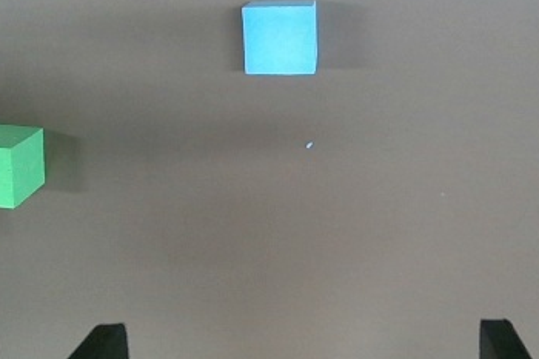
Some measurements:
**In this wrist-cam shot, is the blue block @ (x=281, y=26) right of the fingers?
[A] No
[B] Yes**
[A] No

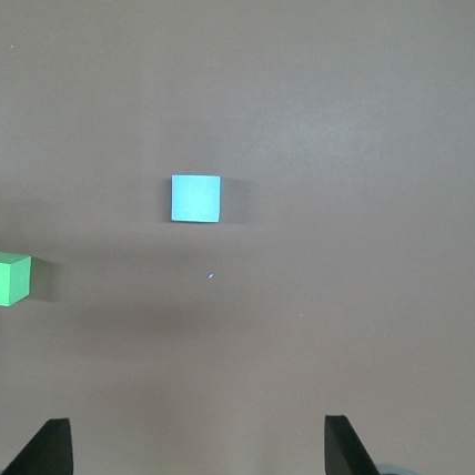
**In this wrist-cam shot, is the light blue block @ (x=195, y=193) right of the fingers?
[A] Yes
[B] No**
[B] No

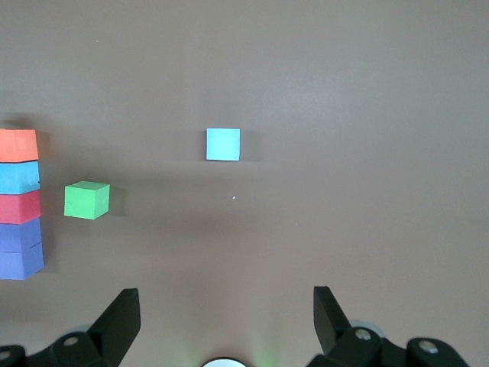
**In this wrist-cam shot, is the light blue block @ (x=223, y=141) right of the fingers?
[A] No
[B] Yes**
[A] No

